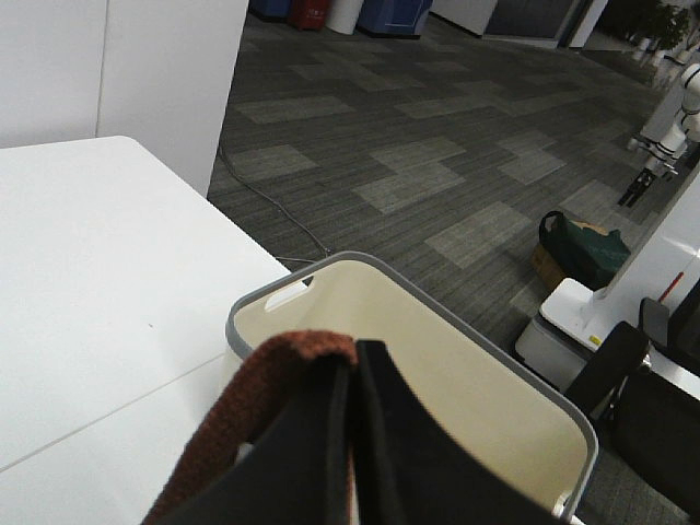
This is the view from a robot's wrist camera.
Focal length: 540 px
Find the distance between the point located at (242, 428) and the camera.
11.3 cm.
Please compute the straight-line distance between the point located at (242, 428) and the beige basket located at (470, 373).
58.4 cm.
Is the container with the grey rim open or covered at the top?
It is open at the top, with no lid on it.
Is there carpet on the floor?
Yes, there is carpet.
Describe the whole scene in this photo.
A white table and a cream-colored bin with a grey rim fill much of the view, with a blurry brown and dark shape close to the camera at the bottom. Behind them is a floor of patterned grey carpet tiles with a cable running across it. Black furniture, white equipment and a dark green bag are on the right.
